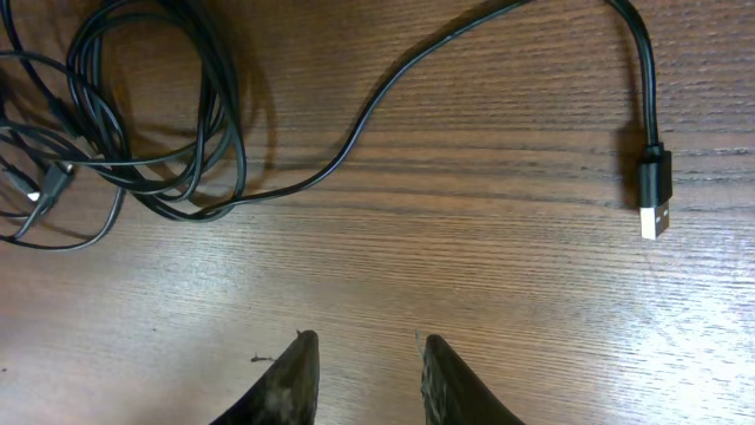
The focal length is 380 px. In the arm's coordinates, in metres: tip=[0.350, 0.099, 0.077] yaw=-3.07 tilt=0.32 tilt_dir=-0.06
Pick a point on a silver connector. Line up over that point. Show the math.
Silver connector: at (654, 216)
Spot straight below the gripper: (435, 220)
Offset right in the image ≈ 0.078 m
Offset up in the image ≈ 0.015 m
Image right, in the arm's axes = (cos(yaw), sin(yaw)) = (cos(-3.07), sin(-3.07)) = (-0.997, -0.072)
Image up, in the arm's axes = (-sin(yaw), cos(yaw)) = (0.072, -0.997)
Move = offset right * image right + offset up * image up = 0.078 * (-0.997, -0.072) + 0.015 * (0.072, -0.997) = (-0.077, -0.021) m
Goal = tip + move = (0.350, 0.099) + (-0.077, -0.021) = (0.273, 0.078) m
Length of the move = sqrt((-0.077)^2 + (-0.021)^2) = 0.080 m
Lined up before moving (within 0.02 m)? 0.080 >= 0.02, so no
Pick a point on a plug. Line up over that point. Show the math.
Plug: at (656, 190)
Spot straight below the gripper: (435, 220)
Offset right in the image ≈ 0.077 m
Offset up in the image ≈ 0.026 m
Image right, in the arm's axes = (cos(yaw), sin(yaw)) = (cos(-3.07), sin(-3.07)) = (-0.997, -0.072)
Image up, in the arm's axes = (-sin(yaw), cos(yaw)) = (0.072, -0.997)
Move = offset right * image right + offset up * image up = 0.077 * (-0.997, -0.072) + 0.026 * (0.072, -0.997) = (-0.075, -0.031) m
Goal = tip + move = (0.350, 0.099) + (-0.075, -0.031) = (0.275, 0.068) m
Length of the move = sqrt((-0.075)^2 + (-0.031)^2) = 0.081 m
Lined up before moving (within 0.02 m)? 0.081 >= 0.02, so no
